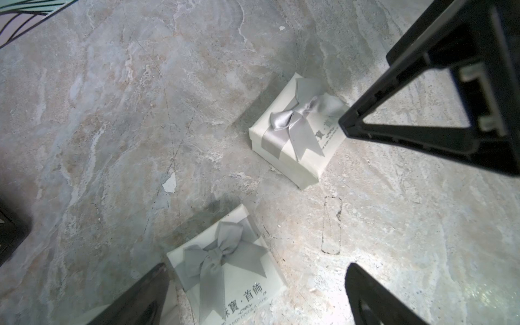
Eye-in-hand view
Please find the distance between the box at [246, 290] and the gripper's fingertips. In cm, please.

Around 6.3 cm to the box at [246, 290].

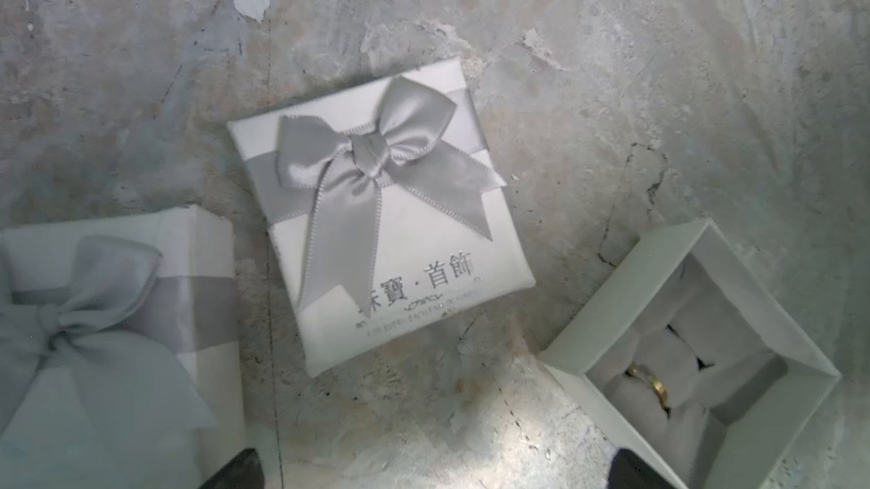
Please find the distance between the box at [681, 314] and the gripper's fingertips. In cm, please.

Around 11.5 cm to the box at [681, 314].

